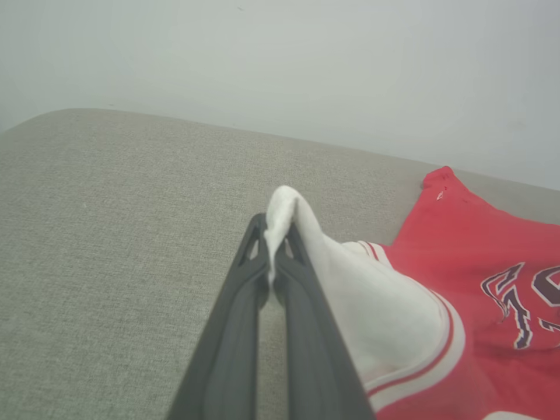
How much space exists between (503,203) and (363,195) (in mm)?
236

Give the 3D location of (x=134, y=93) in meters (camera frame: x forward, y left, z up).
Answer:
(0.596, 0.311, 0.249)

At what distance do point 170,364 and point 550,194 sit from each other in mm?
663

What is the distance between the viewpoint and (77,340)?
0.18 meters

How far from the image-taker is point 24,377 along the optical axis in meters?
0.16

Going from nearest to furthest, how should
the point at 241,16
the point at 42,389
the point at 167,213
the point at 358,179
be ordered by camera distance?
1. the point at 42,389
2. the point at 167,213
3. the point at 358,179
4. the point at 241,16

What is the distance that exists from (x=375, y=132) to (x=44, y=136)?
1.963 ft

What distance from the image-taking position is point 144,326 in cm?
19.5

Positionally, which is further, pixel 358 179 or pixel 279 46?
pixel 279 46

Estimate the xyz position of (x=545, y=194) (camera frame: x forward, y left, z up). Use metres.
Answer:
(0.496, -0.480, 0.027)

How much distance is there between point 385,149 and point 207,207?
513 mm

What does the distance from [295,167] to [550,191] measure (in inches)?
19.90

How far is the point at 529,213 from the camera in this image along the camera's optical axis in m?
0.40

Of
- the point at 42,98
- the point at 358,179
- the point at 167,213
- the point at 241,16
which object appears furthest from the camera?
the point at 42,98

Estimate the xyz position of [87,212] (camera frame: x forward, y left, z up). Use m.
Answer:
(0.259, 0.177, -0.002)

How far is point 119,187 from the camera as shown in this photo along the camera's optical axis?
0.957 ft

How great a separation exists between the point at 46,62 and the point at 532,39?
38.31 inches

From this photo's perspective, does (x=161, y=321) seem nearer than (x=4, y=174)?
Yes

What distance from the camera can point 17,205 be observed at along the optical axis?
255 mm

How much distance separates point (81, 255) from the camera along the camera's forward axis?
8.86 inches

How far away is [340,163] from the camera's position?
0.42 metres

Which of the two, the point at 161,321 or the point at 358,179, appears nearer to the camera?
the point at 161,321

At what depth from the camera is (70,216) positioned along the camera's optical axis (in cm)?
25.4
